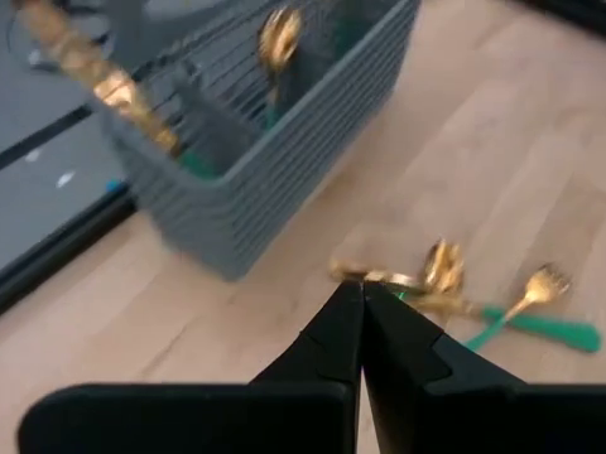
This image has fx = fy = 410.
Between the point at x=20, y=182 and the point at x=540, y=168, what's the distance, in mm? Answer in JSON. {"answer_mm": 1562}
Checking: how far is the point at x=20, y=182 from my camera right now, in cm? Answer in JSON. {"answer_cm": 142}
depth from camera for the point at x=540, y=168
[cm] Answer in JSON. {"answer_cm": 42}
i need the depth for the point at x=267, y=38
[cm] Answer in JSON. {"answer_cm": 33}
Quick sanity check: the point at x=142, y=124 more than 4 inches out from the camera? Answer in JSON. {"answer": true}
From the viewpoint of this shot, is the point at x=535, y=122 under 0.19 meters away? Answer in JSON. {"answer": false}
